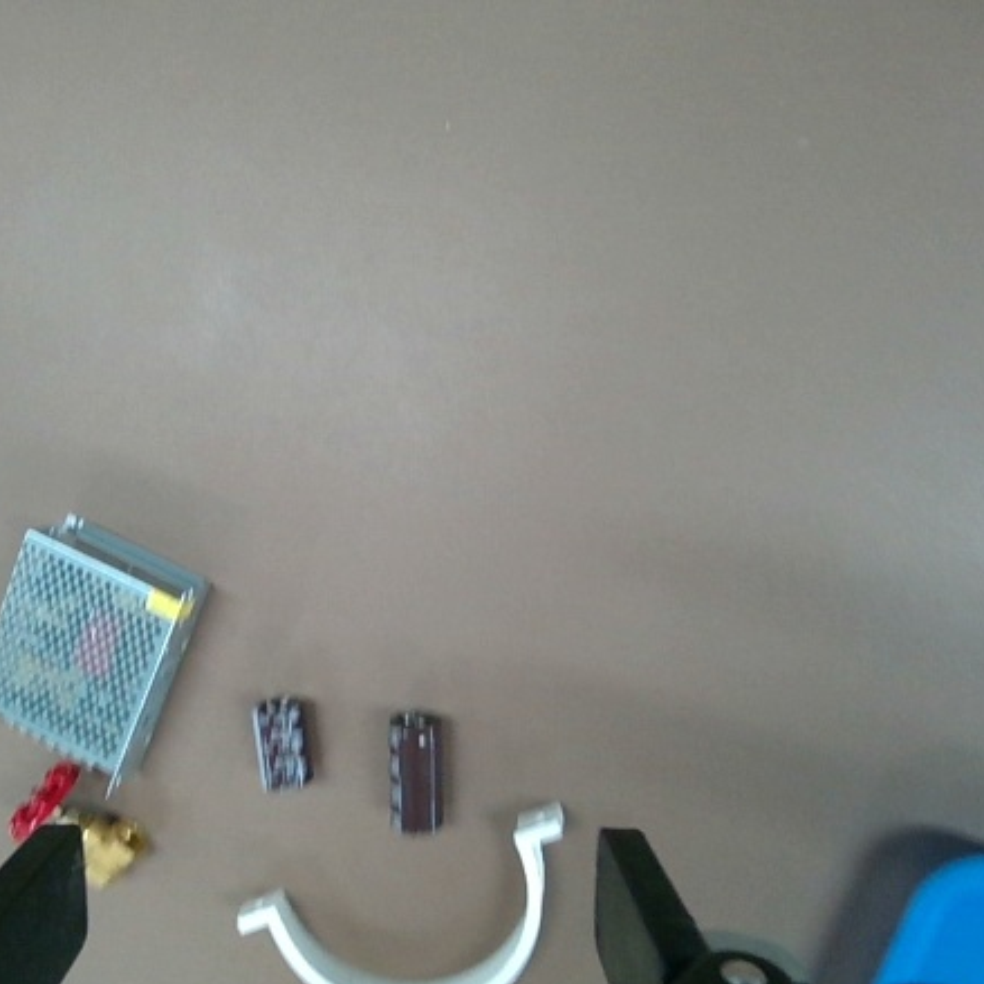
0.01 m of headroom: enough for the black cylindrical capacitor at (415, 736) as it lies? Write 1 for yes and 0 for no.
0
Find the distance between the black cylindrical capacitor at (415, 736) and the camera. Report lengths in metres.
0.471 m
